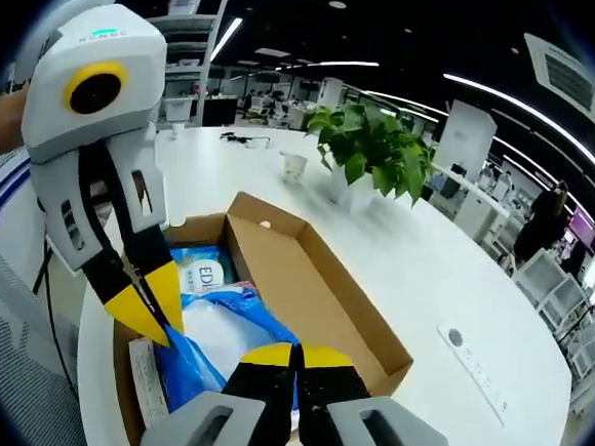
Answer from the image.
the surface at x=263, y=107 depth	5266mm
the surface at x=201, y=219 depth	291mm
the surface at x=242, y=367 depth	70mm
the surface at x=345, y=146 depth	501mm
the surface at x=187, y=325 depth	118mm
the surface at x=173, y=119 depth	1681mm
